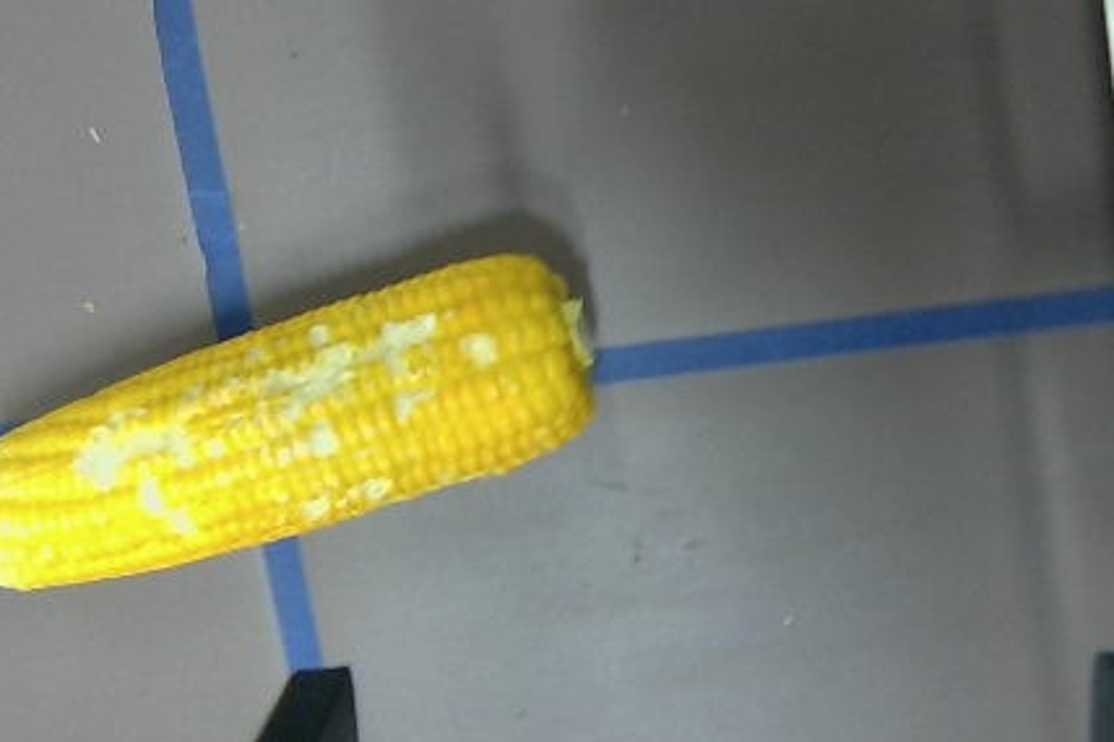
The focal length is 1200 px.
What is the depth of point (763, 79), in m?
0.301
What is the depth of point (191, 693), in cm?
33.2
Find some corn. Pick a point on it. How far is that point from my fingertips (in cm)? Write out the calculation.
Where the fingertips would meet: at (714, 686), depth ≈ 16.0 cm
Corn: at (363, 404), depth ≈ 26.7 cm
Forward = object depth − fingertip depth = 26.7 − 16.0 = 10.7 cm
Right of the fingertips ≈ -7.0 cm
Down from the fingertips ≈ -2.4 cm
Total distance = √(forward² + right² + down²) = √(10.7² + (-7.0)² + (-2.4)²) = 13.0 cm
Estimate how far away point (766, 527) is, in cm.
32.6
